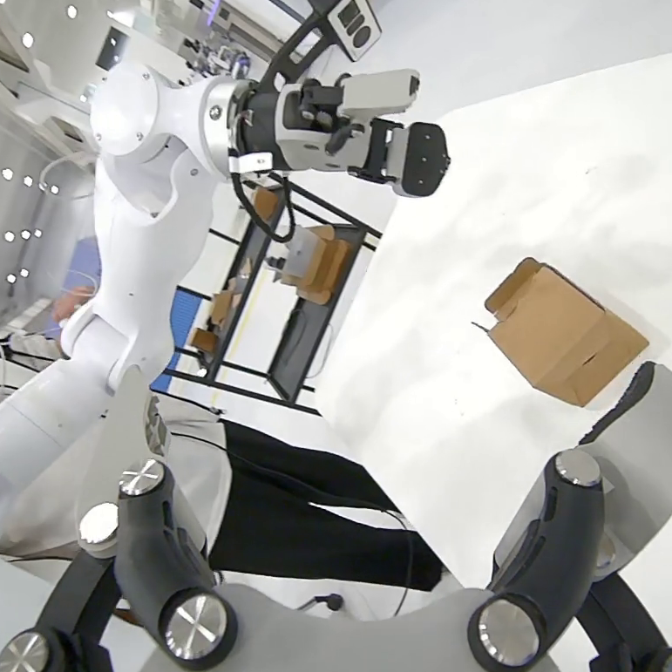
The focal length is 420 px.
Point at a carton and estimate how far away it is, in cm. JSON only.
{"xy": [563, 335], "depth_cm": 34.1}
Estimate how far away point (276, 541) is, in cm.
89.4
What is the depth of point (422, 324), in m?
0.63
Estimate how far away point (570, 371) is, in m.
0.35
